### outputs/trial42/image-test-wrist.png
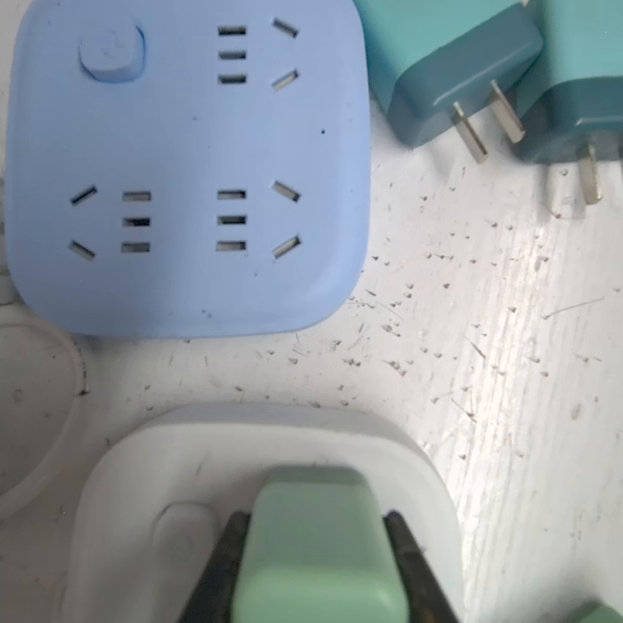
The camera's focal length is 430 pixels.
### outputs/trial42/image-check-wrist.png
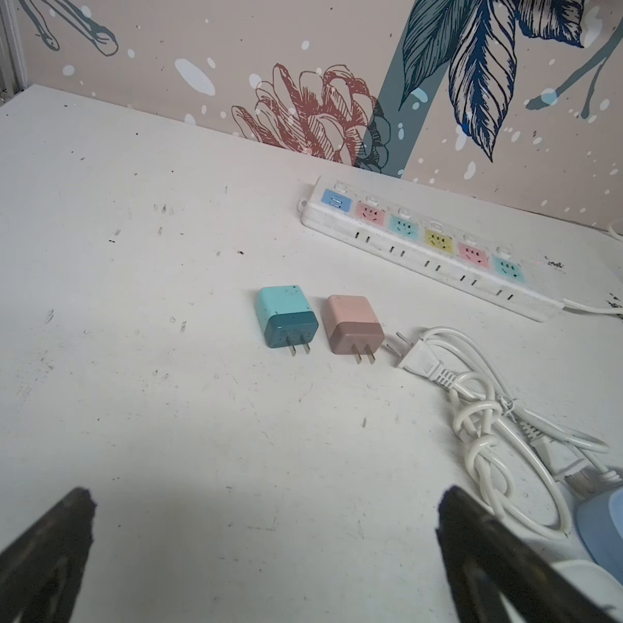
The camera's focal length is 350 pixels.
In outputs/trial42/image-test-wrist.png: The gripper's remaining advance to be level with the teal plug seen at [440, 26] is 7.4 cm.
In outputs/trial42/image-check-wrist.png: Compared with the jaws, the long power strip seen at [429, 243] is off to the right.
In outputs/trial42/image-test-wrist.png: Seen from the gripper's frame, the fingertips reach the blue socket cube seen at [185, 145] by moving 3.2 cm to the left, 6.8 cm up and 5.6 cm forward.
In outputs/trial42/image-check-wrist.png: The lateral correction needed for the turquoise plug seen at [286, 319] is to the right.
